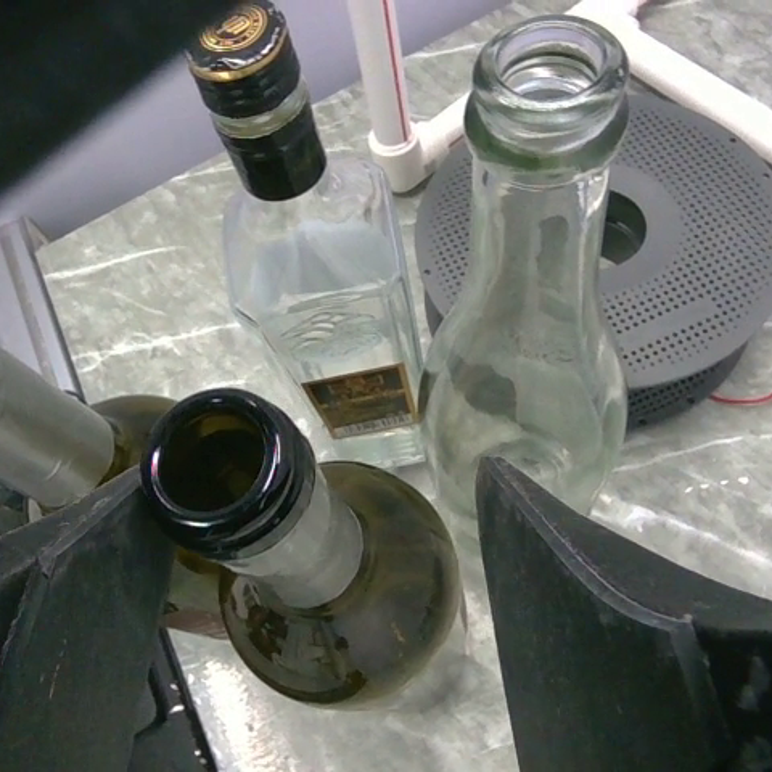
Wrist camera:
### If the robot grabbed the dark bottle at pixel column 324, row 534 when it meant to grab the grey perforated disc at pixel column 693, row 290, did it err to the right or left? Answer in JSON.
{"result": "left"}

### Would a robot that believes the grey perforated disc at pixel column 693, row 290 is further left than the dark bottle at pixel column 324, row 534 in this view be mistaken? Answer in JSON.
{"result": "yes"}

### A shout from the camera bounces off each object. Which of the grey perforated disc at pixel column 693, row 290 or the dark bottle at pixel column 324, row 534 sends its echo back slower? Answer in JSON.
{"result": "the grey perforated disc"}

